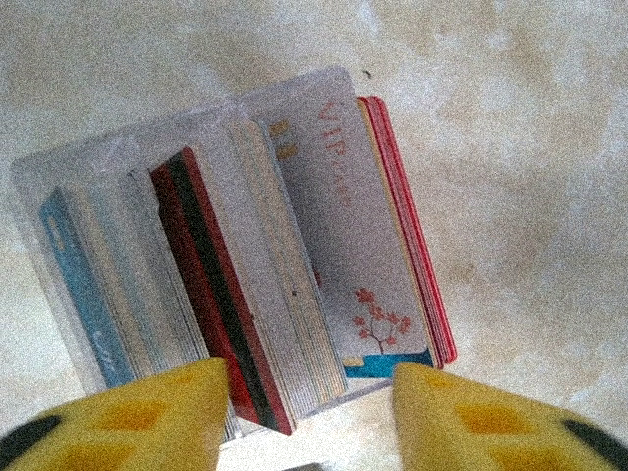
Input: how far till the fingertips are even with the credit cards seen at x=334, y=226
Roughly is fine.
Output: 39 mm
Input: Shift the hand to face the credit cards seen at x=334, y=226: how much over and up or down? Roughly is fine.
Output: Right: 7 mm; up: 23 mm
